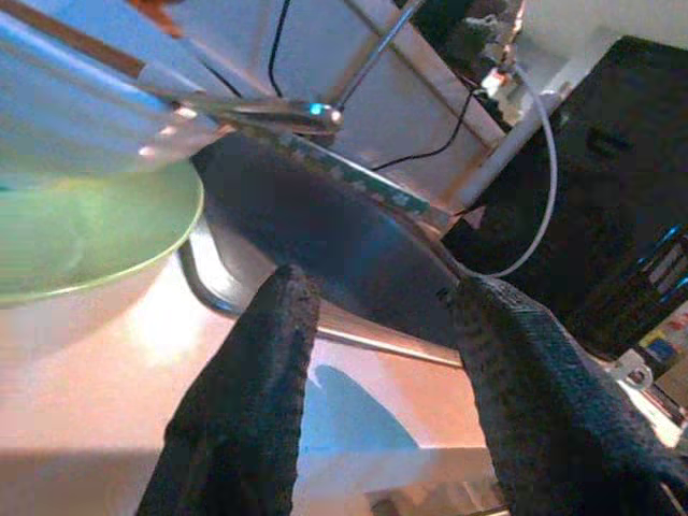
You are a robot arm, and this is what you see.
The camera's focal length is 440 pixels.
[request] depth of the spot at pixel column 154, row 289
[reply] 0.17 meters
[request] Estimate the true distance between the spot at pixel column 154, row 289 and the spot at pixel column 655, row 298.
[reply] 0.78 meters
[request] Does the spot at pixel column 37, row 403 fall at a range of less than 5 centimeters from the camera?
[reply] no
